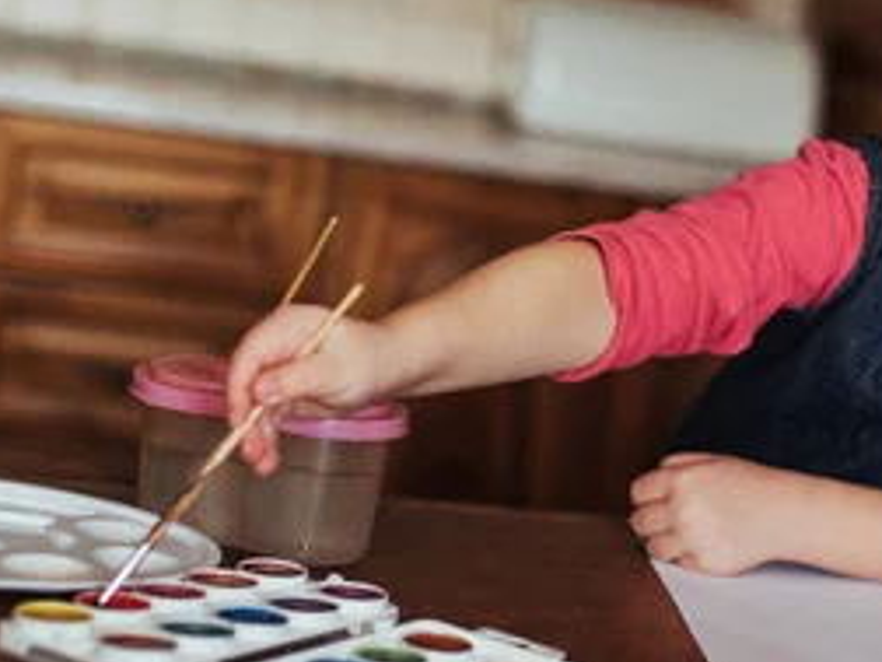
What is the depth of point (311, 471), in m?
0.94
